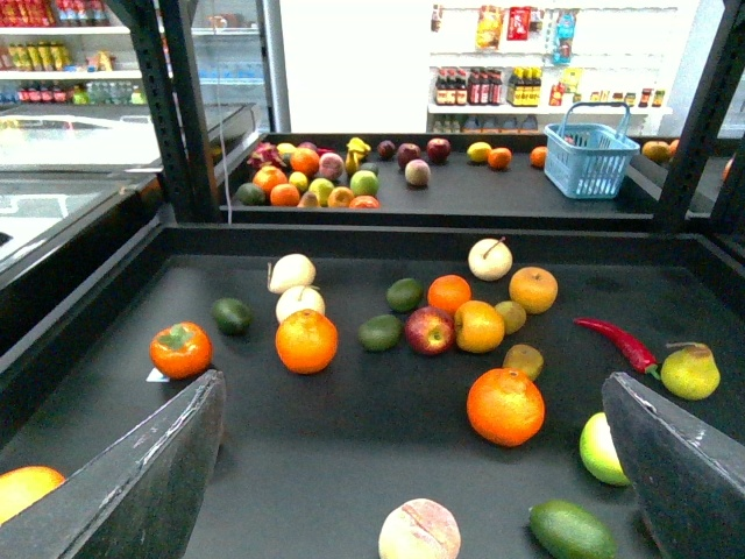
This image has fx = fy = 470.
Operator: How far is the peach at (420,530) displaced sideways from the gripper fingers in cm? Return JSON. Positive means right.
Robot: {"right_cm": 3.9}
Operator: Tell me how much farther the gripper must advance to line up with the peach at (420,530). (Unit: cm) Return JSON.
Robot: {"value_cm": 19.7}
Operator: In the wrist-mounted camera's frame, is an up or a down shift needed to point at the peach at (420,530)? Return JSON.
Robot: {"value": "down"}
